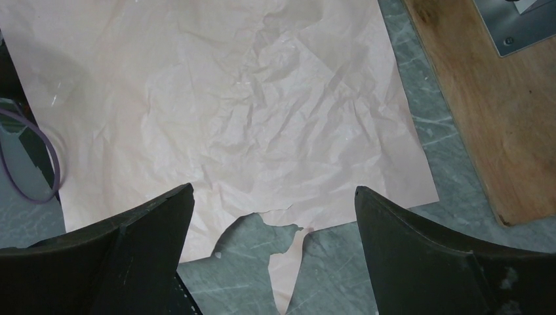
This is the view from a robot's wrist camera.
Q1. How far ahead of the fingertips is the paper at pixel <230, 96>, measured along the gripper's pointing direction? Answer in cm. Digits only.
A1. 22.9

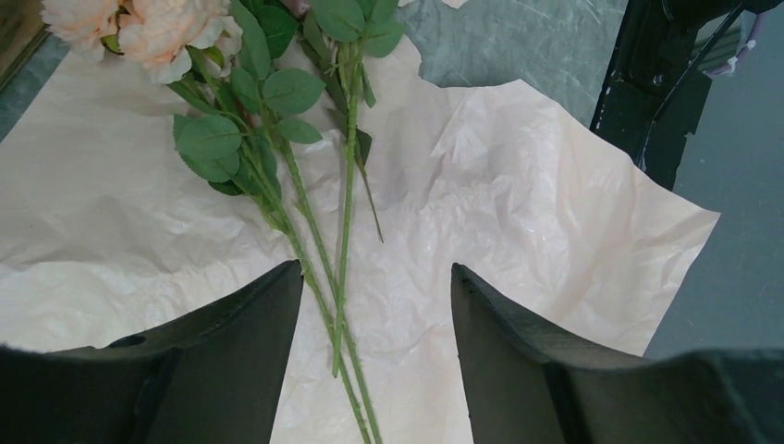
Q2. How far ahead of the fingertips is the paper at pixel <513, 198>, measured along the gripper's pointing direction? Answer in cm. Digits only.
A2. 15.8

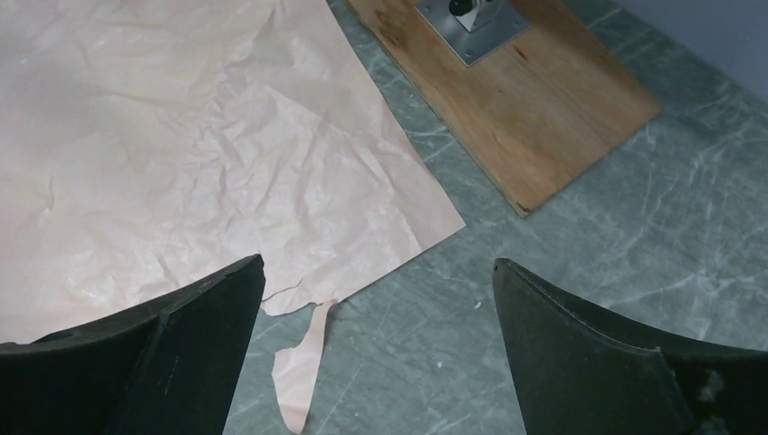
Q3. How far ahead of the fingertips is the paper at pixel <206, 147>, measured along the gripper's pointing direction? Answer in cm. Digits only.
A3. 23.2

